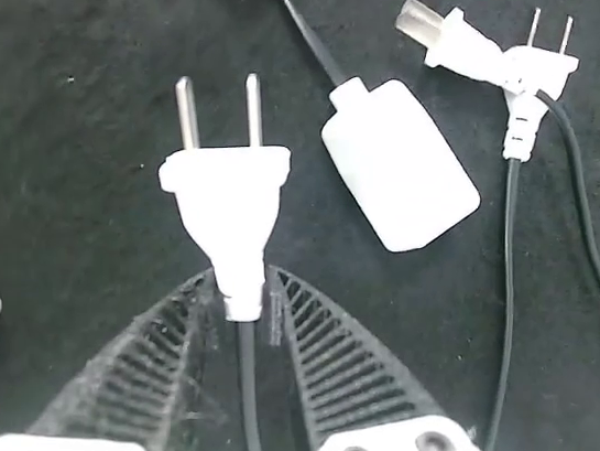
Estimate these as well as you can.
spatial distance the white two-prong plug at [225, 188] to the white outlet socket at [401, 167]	7.2 centimeters
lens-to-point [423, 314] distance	17.8 centimeters
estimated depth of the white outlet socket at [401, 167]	15.7 centimeters
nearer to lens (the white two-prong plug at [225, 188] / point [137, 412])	Point [137, 412]
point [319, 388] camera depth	9.1 centimeters
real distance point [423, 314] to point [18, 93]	14.9 centimeters
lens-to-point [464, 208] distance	16.1 centimeters
